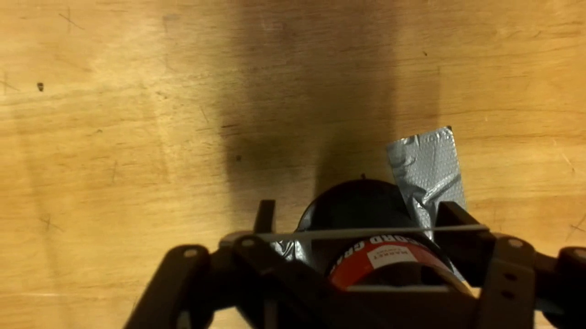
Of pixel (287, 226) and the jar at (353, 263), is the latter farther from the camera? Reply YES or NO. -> NO.
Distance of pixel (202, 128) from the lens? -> 24.3 centimeters.
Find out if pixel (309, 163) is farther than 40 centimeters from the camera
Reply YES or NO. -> NO.
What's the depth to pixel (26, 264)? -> 26.3 centimeters.
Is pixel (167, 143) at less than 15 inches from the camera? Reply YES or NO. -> YES.
